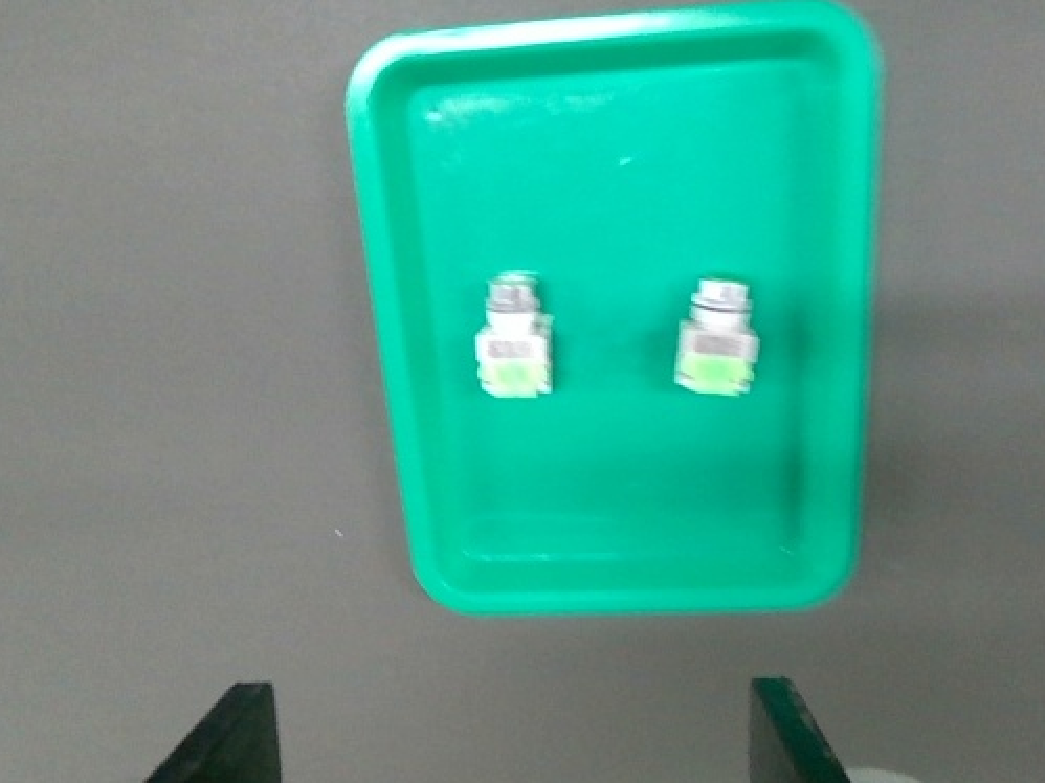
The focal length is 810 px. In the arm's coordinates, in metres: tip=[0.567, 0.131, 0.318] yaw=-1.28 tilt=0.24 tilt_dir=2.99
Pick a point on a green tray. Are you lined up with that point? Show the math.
Green tray: at (625, 158)
Spot straight below the gripper: (607, 364)
Offset right in the picture: about 0.009 m
Offset up in the picture: about 0.115 m
Picture right, in the arm's axes = (cos(yaw), sin(yaw)) = (cos(-1.28), sin(-1.28)) = (0.287, -0.958)
Picture up, in the arm's axes = (-sin(yaw), cos(yaw)) = (0.958, 0.287)
Move = offset right * picture right + offset up * picture up = 0.009 * (0.287, -0.958) + 0.115 * (0.958, 0.287) = (0.113, 0.024) m
Goal = tip + move = (0.567, 0.131) + (0.113, 0.024) = (0.680, 0.155) m
Distance to move = sqrt(0.113^2 + 0.024^2) = 0.116 m
Lined up (within 0.02 m)? 0.116 >= 0.02, so no
